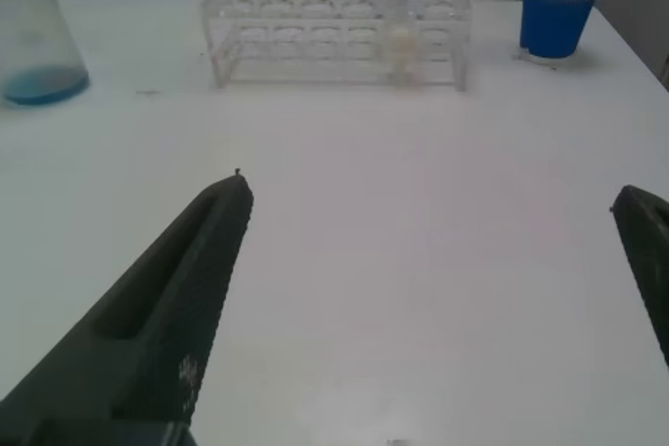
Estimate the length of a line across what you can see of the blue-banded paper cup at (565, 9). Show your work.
Physical size: about 6.4 cm
Edges: (522, 6), (590, 11)
Size in the image = sqrt((590 - 522)^2 + (11 - 6)^2) = 68 px
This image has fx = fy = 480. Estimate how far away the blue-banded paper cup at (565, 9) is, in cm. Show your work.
Depth = focal length * physical size / size in the image = 480 * 6.4 / 68 = 45.2 cm
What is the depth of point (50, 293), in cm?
27.5
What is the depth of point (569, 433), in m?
0.219
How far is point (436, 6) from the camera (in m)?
0.446
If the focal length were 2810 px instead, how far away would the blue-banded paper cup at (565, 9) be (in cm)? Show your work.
Depth = focal length * physical size / size in the image = 2810 * 6.4 / 68 = 264.5 cm
